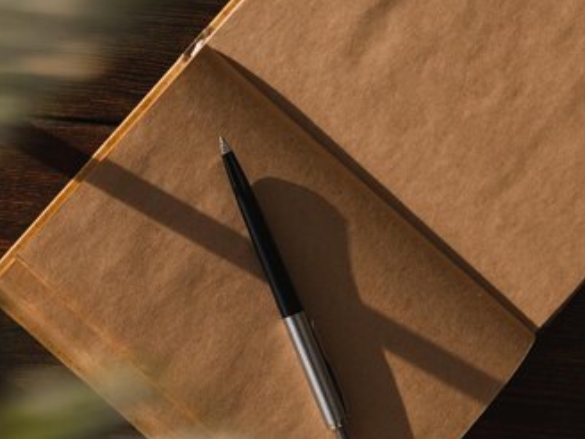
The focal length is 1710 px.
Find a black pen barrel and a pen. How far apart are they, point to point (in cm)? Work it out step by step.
Black pen barrel: at (263, 238), depth ≈ 66.1 cm
Pen: at (288, 302), depth ≈ 66.1 cm
Offset in the image plane ≈ 2.7 cm
Depth offset = 66.1 - 66.1 = 0.0 cm
Distance = √(offset in the image plane² + depth offset²) = √(2.7² + 0.0²) = 2.7 cm
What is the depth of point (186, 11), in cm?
69.1
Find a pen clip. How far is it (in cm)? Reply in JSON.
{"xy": [329, 368], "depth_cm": 66.4}
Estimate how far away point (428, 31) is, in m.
0.668
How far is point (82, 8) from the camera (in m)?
0.690
